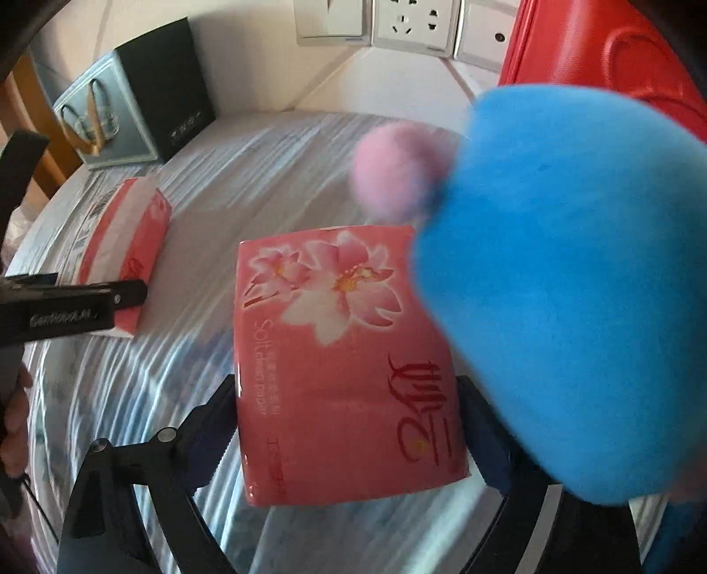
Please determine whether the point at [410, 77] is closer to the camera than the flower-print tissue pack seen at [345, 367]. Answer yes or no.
no

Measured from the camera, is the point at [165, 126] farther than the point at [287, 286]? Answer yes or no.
yes

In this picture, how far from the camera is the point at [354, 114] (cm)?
Depth: 27.1 cm.

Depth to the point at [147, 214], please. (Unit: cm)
Roughly 16.2 cm from the viewpoint.

